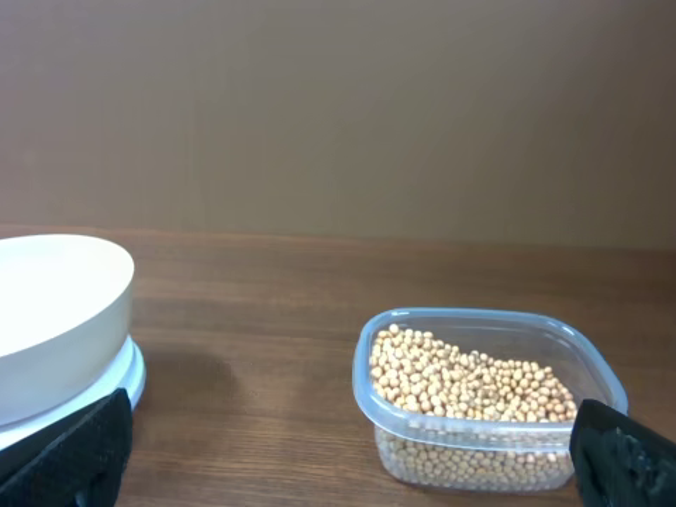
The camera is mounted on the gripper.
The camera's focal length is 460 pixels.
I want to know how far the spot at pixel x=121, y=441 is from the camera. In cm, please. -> In camera coordinates, the spot at pixel x=121, y=441 has a depth of 9.2 cm.
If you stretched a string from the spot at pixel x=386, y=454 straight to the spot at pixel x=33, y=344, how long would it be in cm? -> The vector from the spot at pixel x=386, y=454 to the spot at pixel x=33, y=344 has a length of 21.1 cm.
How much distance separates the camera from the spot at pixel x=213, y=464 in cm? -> In this image, the depth of the spot at pixel x=213, y=464 is roughly 30.3 cm.
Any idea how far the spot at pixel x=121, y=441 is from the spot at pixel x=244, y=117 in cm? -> The vector from the spot at pixel x=121, y=441 to the spot at pixel x=244, y=117 has a length of 53.3 cm.
